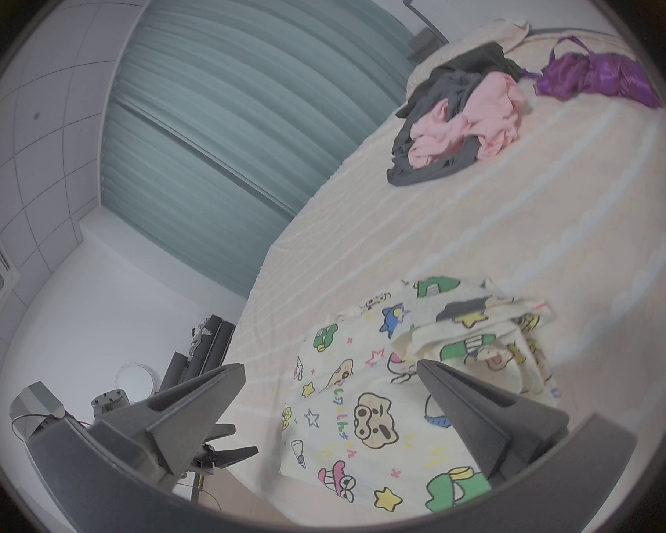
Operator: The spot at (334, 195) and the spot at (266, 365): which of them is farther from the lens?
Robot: The spot at (334, 195)
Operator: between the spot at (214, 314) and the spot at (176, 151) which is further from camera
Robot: The spot at (214, 314)
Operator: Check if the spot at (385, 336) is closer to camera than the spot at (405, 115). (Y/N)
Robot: Y
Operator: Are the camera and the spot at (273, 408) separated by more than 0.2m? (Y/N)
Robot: Y
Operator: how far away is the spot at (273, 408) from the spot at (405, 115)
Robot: Approx. 0.756m
